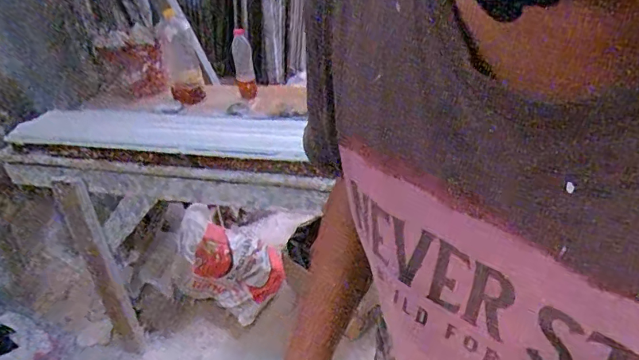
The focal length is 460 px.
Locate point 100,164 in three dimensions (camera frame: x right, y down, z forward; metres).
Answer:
(-0.603, -0.043, 1.271)

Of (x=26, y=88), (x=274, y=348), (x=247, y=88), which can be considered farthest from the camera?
(x=274, y=348)

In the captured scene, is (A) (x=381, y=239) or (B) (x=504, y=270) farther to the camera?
(A) (x=381, y=239)

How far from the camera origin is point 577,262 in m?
0.200

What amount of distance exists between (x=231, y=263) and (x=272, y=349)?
0.369 m

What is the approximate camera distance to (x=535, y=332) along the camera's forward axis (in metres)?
0.232

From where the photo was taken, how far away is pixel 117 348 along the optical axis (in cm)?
182.8

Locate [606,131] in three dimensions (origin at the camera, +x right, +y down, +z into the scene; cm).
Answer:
(12.9, -2.2, 20.8)

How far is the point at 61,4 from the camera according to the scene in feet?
4.606

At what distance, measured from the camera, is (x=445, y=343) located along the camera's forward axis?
287mm

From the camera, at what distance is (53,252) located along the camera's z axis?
6.215 ft

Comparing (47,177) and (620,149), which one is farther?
(47,177)

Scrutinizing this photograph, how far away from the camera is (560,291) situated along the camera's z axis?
210 mm

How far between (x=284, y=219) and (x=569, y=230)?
1854 mm

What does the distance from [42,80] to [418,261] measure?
132.7cm

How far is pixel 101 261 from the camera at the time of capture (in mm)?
1493

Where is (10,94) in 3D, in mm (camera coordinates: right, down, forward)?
(-805, -224, 1204)

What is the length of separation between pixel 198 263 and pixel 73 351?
0.553 meters

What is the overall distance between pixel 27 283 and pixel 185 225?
2.160 feet

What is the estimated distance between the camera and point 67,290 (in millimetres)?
1865

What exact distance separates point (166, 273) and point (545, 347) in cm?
163.7

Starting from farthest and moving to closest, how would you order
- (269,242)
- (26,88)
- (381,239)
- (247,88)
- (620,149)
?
(269,242) > (247,88) > (26,88) > (381,239) > (620,149)
